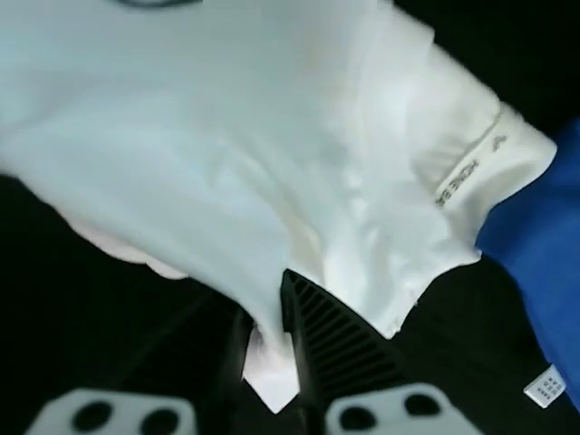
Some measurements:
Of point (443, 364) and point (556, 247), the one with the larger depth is point (443, 364).
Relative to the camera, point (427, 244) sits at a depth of 0.16 metres.
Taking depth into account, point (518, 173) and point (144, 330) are 0.17 metres apart.
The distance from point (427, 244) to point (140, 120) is 0.11 metres.
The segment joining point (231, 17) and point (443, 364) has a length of 0.18 metres.
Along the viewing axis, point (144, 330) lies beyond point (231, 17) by 0.04 metres.
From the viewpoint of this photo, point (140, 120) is 0.14 metres away.
